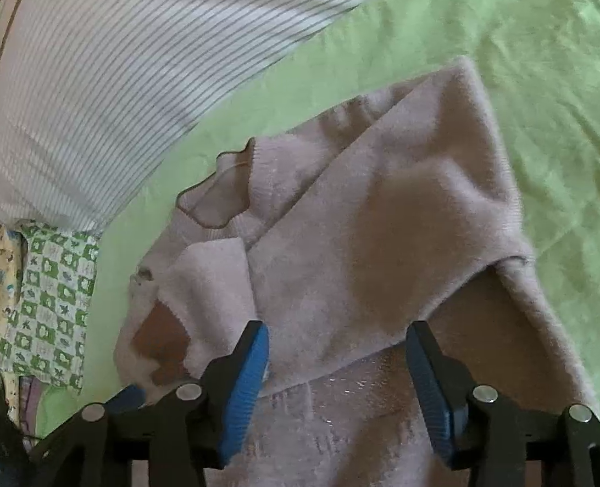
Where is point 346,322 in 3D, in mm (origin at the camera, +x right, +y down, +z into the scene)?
(30, 52, 217)

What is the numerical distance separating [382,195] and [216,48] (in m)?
0.257

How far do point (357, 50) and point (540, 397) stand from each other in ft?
1.024

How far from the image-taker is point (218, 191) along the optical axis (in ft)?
1.143

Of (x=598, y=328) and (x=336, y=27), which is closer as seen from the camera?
(x=598, y=328)

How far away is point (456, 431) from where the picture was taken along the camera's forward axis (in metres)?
0.064

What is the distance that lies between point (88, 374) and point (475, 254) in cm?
68.2

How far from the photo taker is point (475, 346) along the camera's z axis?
149 millimetres

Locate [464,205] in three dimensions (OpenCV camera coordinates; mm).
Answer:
(84, -20, 160)

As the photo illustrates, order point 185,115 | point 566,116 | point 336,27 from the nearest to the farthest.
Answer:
point 566,116 < point 336,27 < point 185,115

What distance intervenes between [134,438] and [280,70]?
1.190 feet

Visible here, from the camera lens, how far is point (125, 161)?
1.477 feet

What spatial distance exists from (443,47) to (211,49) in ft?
0.790

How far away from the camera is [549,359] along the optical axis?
11.4 cm

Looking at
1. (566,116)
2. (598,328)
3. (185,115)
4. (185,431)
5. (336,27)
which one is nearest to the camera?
(185,431)

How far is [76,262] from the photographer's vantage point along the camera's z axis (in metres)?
0.577

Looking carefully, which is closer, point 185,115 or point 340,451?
point 340,451

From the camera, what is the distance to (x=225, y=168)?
0.341m

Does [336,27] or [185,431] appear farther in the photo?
[336,27]

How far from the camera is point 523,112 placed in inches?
6.42

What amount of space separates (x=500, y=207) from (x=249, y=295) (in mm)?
202

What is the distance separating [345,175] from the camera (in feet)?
0.779

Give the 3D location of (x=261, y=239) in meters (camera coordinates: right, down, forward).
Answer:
(-0.033, -0.003, 0.290)
